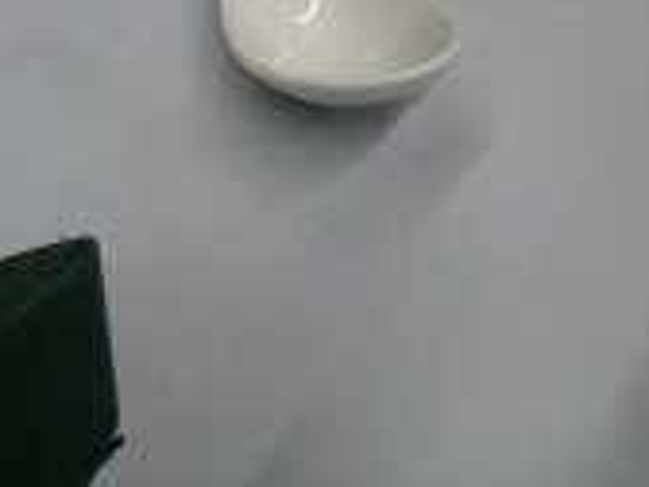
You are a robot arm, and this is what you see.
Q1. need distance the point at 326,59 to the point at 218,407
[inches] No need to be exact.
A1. ~3 in

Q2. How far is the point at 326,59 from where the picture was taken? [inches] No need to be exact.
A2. ~7 in

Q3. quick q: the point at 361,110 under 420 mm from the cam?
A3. yes

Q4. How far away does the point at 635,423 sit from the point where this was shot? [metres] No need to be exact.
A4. ~0.13 m

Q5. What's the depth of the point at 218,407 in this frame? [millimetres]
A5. ~133 mm

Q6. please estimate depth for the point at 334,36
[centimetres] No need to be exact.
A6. ~17 cm

